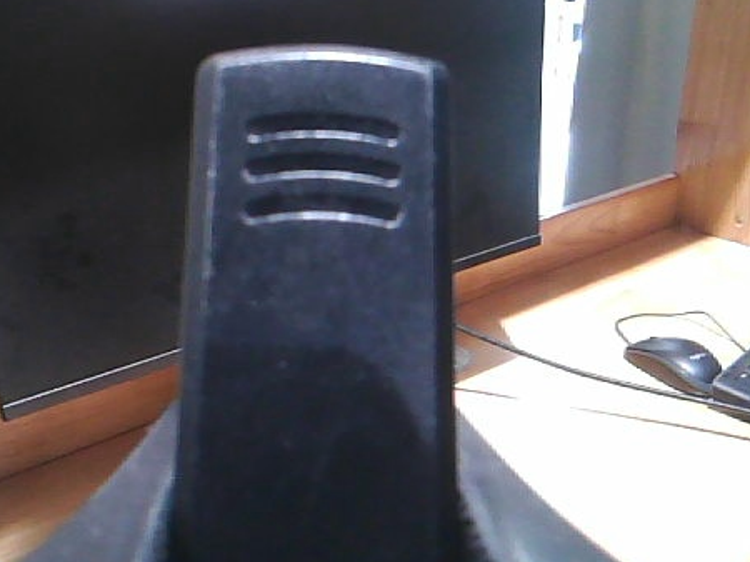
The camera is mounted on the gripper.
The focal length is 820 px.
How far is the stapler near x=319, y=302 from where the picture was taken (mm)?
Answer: Roughly 103 mm from the viewpoint.
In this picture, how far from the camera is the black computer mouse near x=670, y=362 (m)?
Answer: Roughly 0.810 m.
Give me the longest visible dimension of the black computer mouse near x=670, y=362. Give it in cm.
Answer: About 8.3 cm, I think.
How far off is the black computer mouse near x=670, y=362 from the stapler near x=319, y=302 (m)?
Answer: That's roughly 0.797 m.
